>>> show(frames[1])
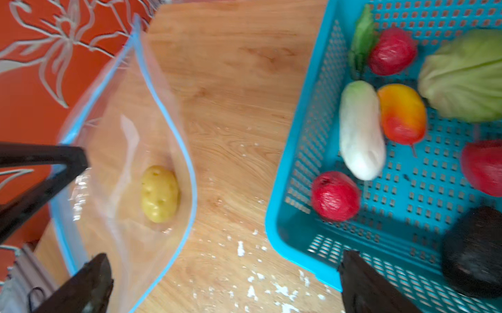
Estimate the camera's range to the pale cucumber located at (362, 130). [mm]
322 millimeters.

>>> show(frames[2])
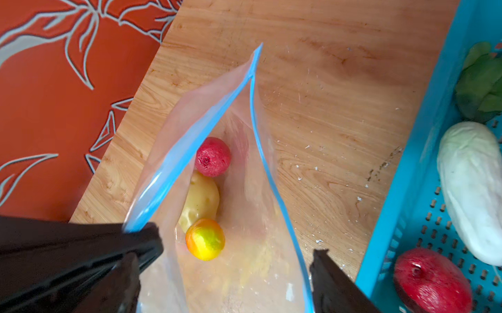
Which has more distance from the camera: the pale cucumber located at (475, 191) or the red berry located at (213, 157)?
The red berry.

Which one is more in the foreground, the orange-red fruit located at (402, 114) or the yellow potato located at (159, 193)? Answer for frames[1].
The orange-red fruit.

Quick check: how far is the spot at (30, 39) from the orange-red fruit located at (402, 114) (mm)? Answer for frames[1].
721 millimeters.

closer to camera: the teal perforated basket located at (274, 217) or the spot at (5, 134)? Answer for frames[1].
The teal perforated basket located at (274, 217).

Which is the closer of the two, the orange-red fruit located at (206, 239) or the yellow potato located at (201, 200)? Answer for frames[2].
The orange-red fruit.

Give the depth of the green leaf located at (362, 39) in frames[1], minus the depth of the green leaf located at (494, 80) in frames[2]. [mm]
56 millimeters.

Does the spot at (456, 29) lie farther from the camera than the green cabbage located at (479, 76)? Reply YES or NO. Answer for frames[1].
YES.

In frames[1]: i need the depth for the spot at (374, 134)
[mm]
321 millimeters.

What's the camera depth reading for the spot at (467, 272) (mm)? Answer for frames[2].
288 millimeters.

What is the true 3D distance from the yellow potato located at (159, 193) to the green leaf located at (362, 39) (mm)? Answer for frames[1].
394 millimeters.

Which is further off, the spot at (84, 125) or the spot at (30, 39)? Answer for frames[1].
The spot at (30, 39).

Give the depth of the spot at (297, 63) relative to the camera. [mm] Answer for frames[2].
409 millimeters.

